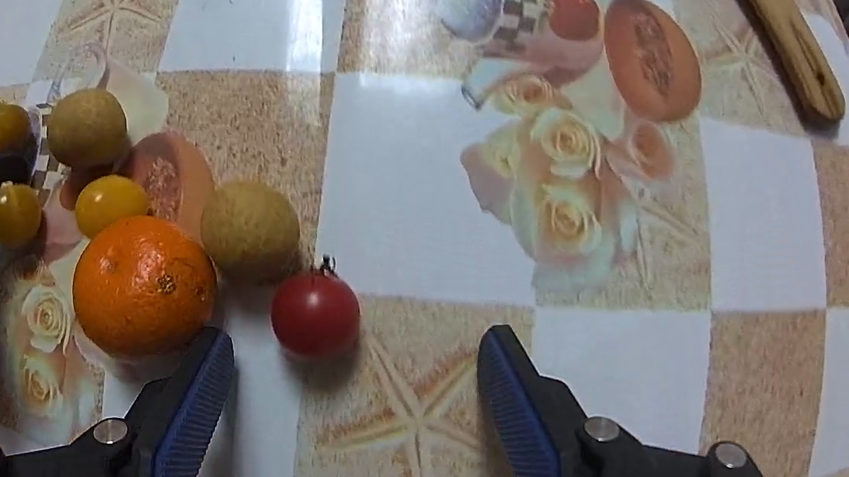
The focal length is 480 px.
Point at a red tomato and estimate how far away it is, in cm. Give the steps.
Position in the image: (314, 313)
Edge pixels: (293, 274), (337, 355)
Size in pixels = √((337 − 293)² + (355 − 274)²) = 92 px
True size ≈ 2.3 cm
Depth = focal length × true size / size in pixels = 480 × 2.3 / 92 = 12.0 cm
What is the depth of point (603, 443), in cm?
6.6
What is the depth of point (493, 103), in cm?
13.9
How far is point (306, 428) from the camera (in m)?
0.123
